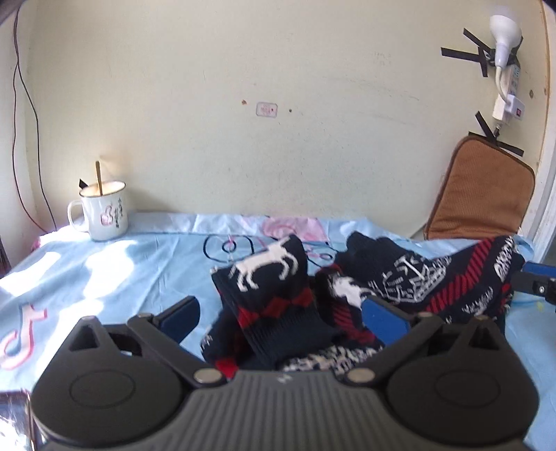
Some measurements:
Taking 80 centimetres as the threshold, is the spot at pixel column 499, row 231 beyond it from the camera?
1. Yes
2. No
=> 2
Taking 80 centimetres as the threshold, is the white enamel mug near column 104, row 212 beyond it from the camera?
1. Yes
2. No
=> 2
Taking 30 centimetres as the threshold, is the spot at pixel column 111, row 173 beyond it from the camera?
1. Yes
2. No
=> 1
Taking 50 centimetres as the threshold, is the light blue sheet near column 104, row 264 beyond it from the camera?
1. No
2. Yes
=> 1
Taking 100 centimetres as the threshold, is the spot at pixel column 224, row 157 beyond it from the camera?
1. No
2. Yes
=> 1
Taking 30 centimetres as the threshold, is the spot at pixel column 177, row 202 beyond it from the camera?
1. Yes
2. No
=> 1
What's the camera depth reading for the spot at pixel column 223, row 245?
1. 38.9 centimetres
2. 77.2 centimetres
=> 1
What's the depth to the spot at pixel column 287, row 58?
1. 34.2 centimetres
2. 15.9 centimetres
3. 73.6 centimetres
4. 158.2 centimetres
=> 1
